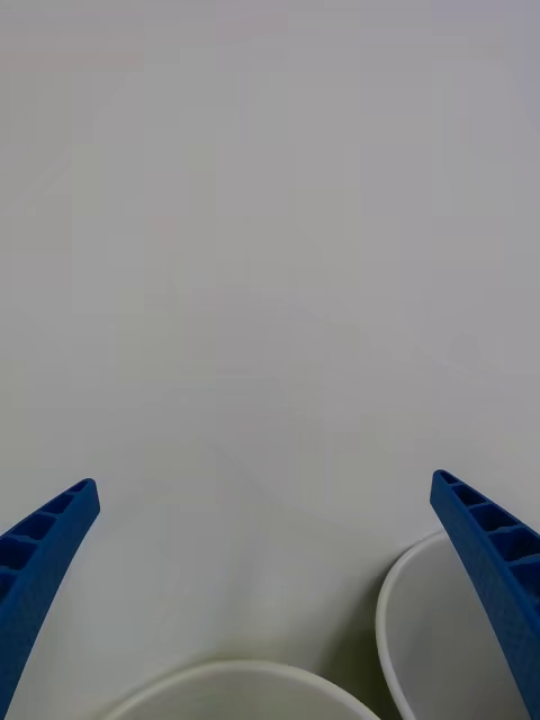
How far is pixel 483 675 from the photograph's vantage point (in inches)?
14.70

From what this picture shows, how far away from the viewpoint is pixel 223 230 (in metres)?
0.249

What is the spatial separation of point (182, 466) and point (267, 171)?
174 mm

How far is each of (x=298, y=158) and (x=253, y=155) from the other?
0.094 ft

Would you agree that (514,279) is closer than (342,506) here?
No

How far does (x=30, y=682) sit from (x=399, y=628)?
0.762 ft

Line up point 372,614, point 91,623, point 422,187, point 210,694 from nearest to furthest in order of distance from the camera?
point 91,623
point 210,694
point 422,187
point 372,614

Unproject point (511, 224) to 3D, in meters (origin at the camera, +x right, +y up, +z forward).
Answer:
(0.183, 0.104, 0.331)

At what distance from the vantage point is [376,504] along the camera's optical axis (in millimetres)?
301

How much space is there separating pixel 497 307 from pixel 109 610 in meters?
0.317

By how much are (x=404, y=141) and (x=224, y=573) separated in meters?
0.296

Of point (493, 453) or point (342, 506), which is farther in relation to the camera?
point (493, 453)

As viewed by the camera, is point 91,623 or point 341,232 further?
point 341,232

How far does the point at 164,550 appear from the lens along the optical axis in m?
0.236

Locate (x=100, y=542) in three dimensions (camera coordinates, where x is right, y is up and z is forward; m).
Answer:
(-0.085, -0.092, 0.223)

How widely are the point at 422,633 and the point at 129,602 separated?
23.5 cm

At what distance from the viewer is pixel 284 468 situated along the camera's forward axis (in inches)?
10.30

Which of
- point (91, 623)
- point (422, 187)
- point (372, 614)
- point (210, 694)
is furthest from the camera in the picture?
point (372, 614)

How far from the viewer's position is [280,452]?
0.260m

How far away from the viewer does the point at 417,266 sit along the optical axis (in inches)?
11.63

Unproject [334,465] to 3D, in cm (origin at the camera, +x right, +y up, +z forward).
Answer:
(4.2, -6.5, 27.8)

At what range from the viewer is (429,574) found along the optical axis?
1.126ft

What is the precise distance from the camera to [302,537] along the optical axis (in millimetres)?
278
